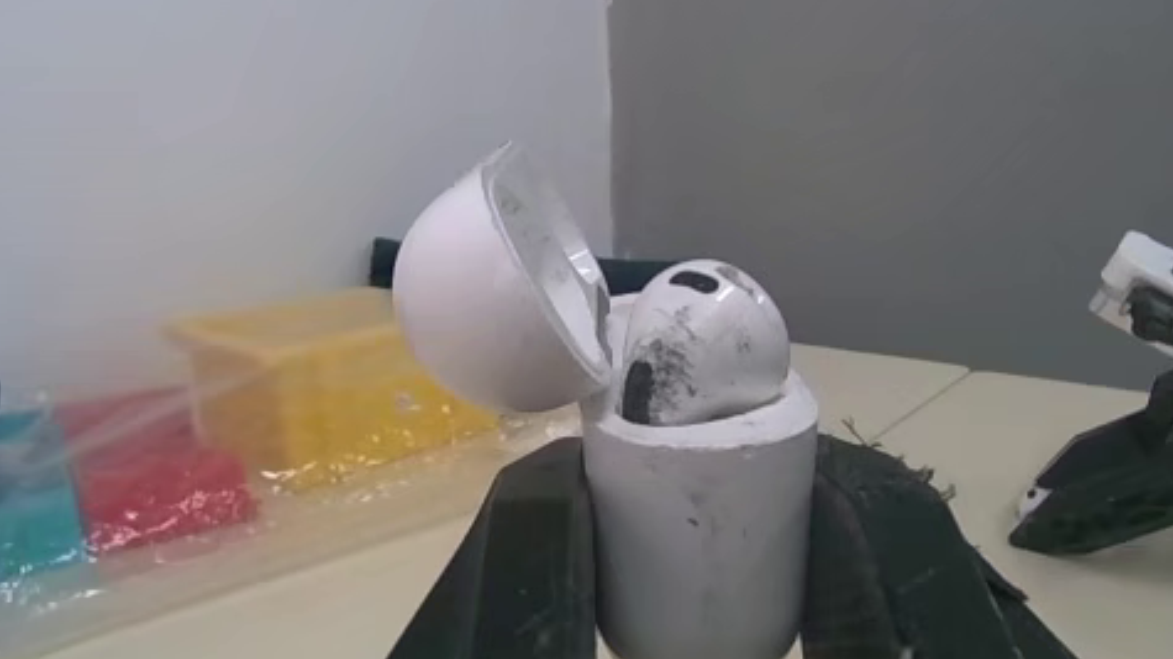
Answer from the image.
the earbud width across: 0.5 inches
